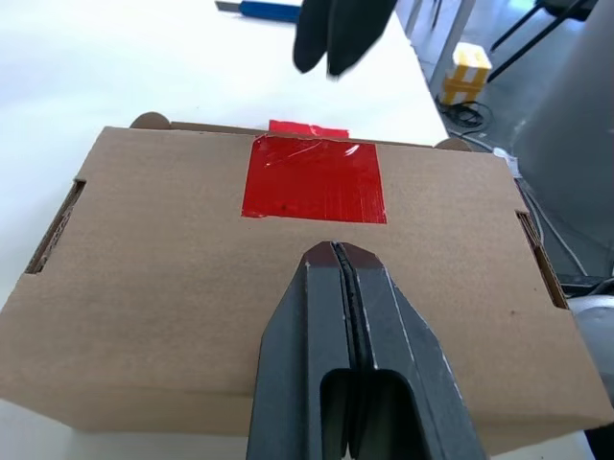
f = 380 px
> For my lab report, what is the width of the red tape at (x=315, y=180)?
4.5 cm.
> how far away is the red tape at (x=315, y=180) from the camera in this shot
12.8 cm.
